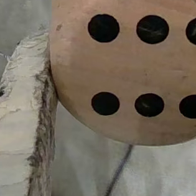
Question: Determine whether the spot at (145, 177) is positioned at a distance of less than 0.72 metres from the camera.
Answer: yes

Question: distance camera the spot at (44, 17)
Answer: approx. 0.48 metres

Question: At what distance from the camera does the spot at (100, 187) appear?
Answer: approx. 0.55 metres

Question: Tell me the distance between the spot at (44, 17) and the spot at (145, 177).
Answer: approx. 0.25 metres

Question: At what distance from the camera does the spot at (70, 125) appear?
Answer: approx. 0.52 metres

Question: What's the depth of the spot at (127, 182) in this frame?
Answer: approx. 0.54 metres

